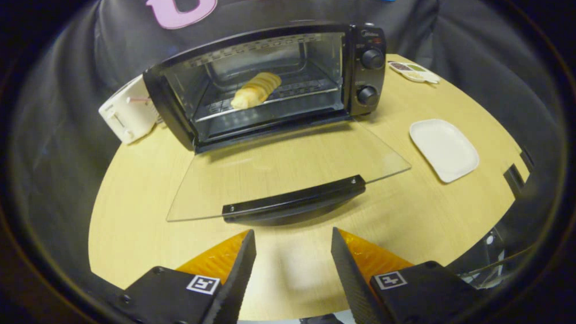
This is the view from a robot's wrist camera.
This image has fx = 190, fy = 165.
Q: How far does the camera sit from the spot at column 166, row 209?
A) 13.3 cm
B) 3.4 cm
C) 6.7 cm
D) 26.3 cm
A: D) 26.3 cm
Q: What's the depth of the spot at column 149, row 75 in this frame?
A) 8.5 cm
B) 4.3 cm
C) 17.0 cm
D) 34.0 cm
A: C) 17.0 cm
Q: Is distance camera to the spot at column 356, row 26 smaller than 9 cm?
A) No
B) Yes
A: A) No
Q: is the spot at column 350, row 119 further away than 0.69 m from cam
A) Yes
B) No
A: B) No
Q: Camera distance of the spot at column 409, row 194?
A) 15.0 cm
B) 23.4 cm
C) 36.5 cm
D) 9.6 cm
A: B) 23.4 cm
